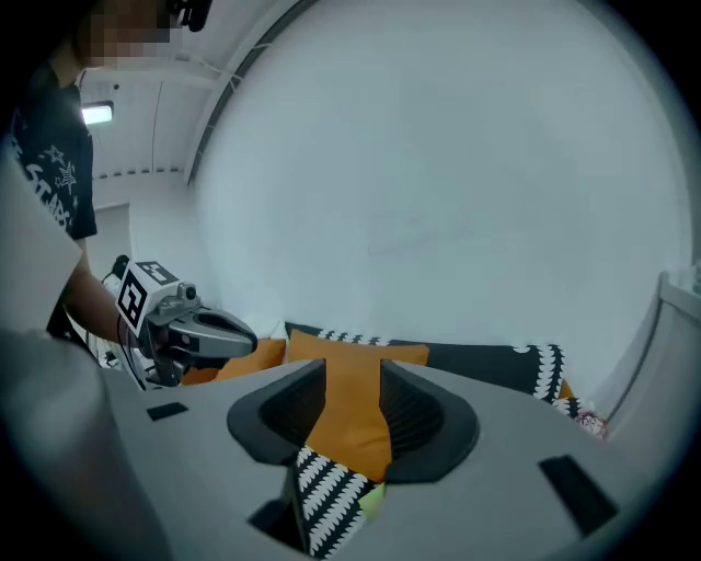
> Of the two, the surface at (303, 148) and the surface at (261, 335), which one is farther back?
The surface at (261, 335).
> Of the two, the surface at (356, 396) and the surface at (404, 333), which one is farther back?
The surface at (404, 333).
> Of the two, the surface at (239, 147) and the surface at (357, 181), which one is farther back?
The surface at (239, 147).
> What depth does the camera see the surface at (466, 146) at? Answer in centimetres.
28 cm.
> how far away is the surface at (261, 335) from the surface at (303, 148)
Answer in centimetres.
88 cm.
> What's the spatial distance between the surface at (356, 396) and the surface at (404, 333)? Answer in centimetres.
23 cm.
